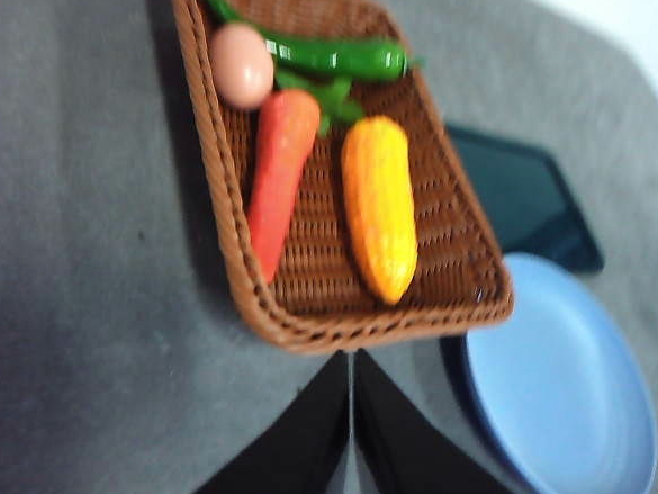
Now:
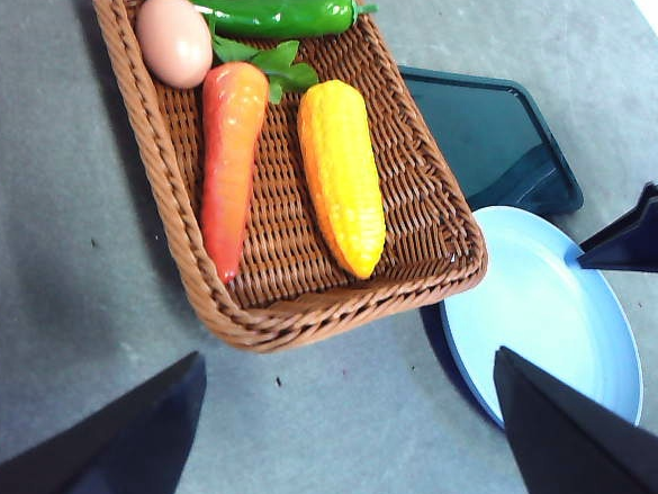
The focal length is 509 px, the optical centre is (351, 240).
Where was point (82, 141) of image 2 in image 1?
[143, 144]
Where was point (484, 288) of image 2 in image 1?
[503, 336]
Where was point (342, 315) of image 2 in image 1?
[372, 330]
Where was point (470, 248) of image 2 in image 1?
[496, 289]
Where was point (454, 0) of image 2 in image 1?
[491, 69]
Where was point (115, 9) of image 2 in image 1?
[194, 29]
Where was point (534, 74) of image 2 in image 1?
[562, 144]
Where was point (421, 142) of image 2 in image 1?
[456, 184]
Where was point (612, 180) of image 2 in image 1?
[633, 252]
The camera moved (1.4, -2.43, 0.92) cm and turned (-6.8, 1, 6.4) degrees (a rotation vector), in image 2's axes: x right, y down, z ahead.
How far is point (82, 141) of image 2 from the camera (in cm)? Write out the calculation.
In image 1: (143, 144)
Lens distortion: small
With the camera's turn undone = (143, 144) rotated by (6.8, -1, -6.4) degrees = (113, 104)
Shift in y = 104 - 141 = -37 px
Pixels from centre = 104 - 240 = -136 px
Depth = (focal length × move down - pixels from centre × move ahead) / shift = (509 × (-2.43) - (-136) × 0.92) / (-37) = (-1236.87 - (-125.12)) / (-37) = -1111.75 / (-37) = 30.0 cm
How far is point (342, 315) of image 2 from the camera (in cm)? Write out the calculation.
In image 1: (372, 330)
Lens distortion: small
With the camera's turn undone = (372, 330) rotated by (6.8, -1, -6.4) degrees = (369, 266)
Shift in y = 266 - 315 = -49 px
Pixels from centre = 266 - 240 = 26 px
Depth = (focal length × move down - pixels from centre × move ahead) / shift = (509 × (-2.43) - 26 × 0.92) / (-49) = (-1236.87 - 23.92) / (-49) = -1260.79 / (-49) = 25.7 cm
